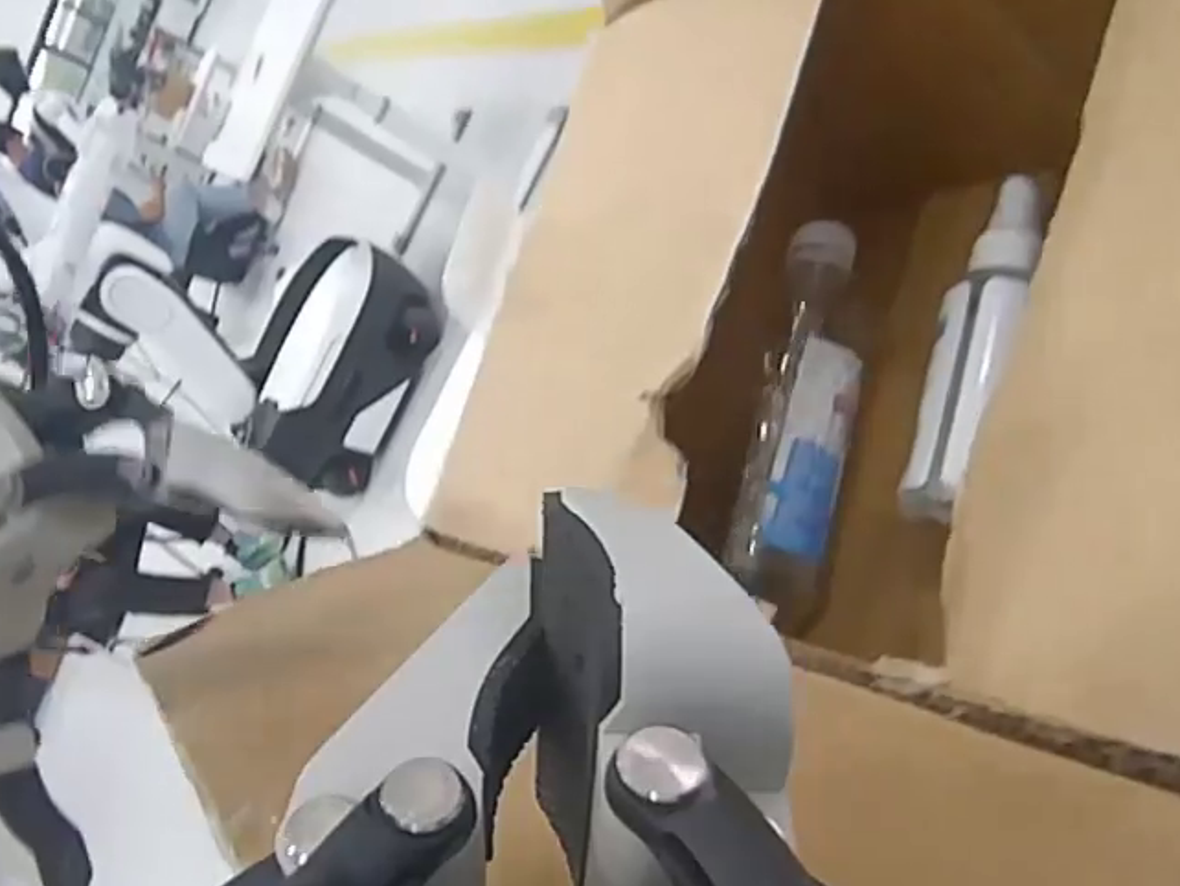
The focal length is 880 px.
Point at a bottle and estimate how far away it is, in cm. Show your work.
Location: (785, 504)
Endpoints: (758, 415), (850, 433)
Size in pixels = sqrt((850 - 758)^2 + (433 - 415)^2) = 94 px
Physical size: about 3.9 cm
Depth = focal length * physical size / size in pixels = 880 * 3.9 / 94 = 36.5 cm
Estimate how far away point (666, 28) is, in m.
0.333
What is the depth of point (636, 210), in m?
0.324
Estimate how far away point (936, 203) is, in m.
0.397
